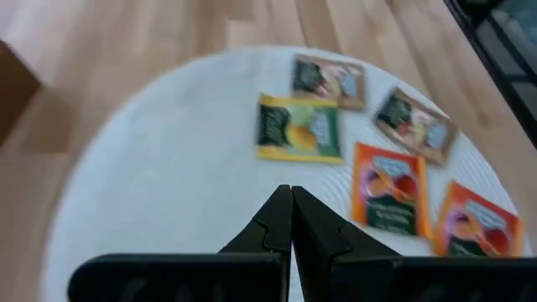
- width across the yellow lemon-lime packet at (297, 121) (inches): 3.0
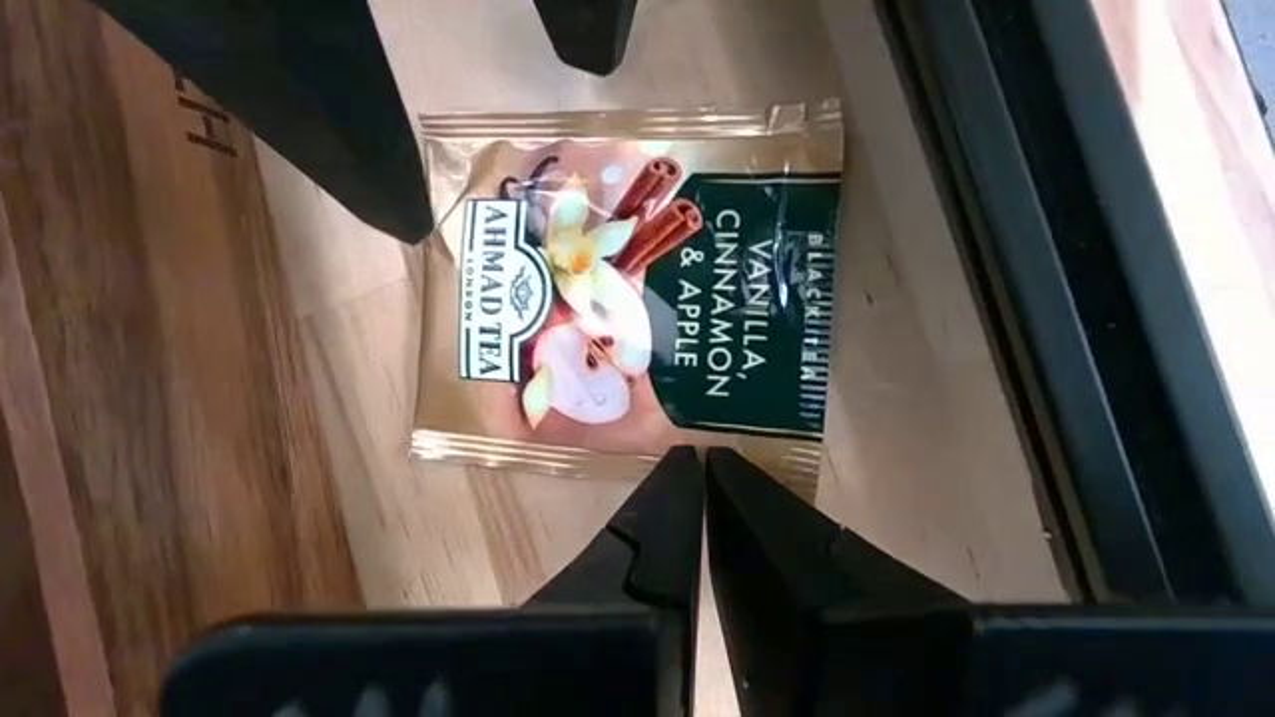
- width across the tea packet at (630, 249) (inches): 2.9
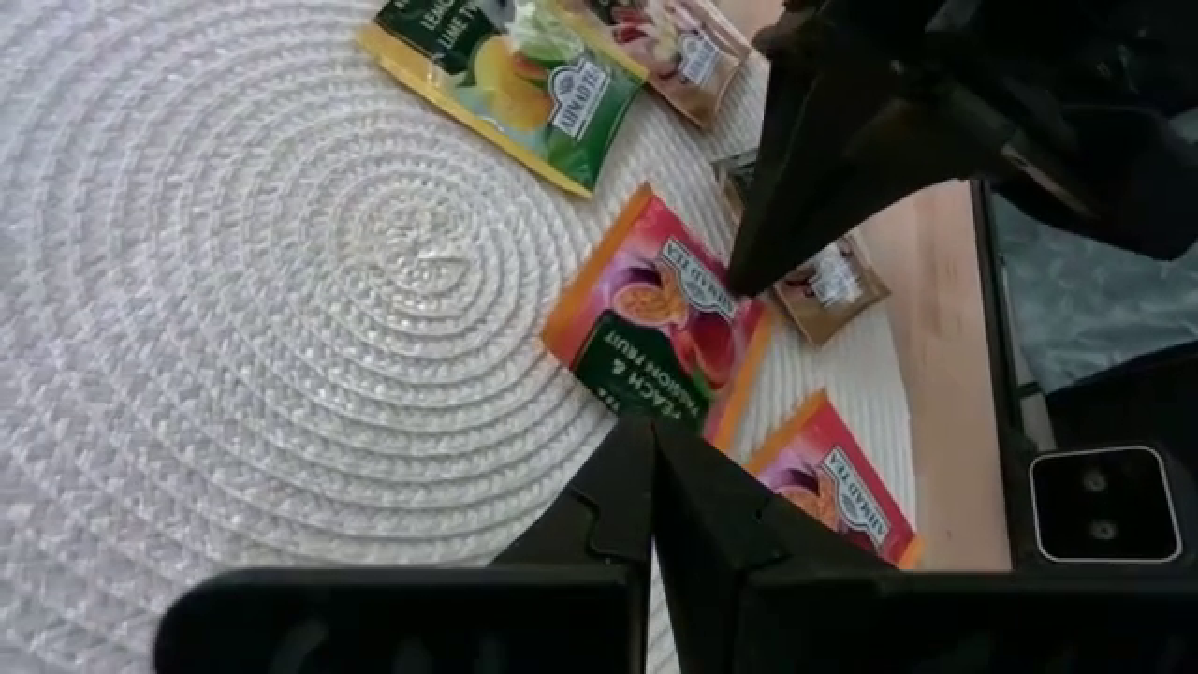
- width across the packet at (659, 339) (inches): 2.7
